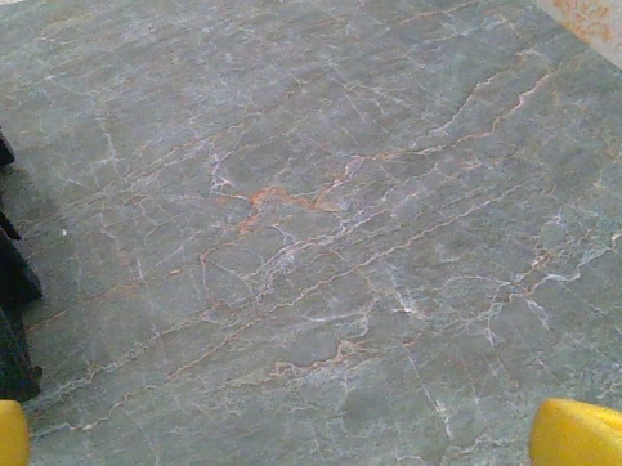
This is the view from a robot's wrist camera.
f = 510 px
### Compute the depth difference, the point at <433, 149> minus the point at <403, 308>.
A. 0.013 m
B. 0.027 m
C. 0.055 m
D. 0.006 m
C

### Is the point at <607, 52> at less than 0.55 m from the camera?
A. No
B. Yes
B

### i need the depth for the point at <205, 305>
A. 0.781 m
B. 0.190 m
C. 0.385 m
B

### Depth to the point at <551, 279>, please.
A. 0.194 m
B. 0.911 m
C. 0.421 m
A

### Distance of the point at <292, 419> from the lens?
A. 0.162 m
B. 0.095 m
A

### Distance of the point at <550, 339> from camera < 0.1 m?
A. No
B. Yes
A

